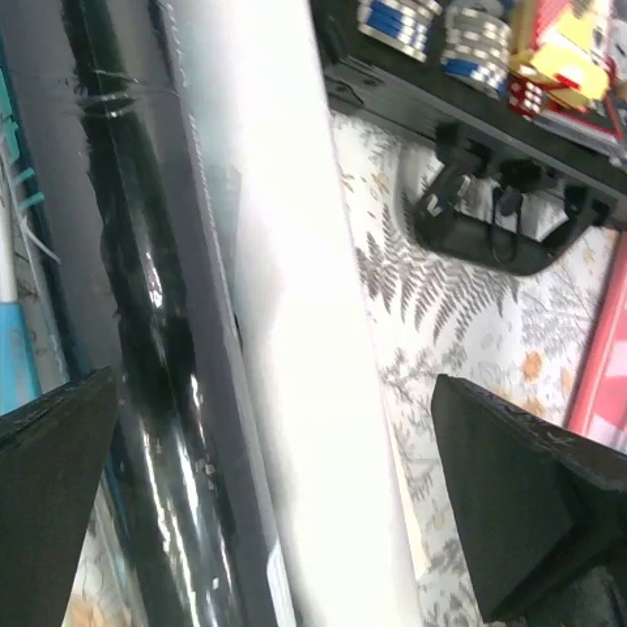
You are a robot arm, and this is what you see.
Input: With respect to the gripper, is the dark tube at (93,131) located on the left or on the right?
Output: left
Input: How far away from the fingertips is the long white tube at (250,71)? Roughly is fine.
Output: 123 millimeters
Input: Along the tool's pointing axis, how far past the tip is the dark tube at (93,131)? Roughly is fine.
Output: 75 millimeters
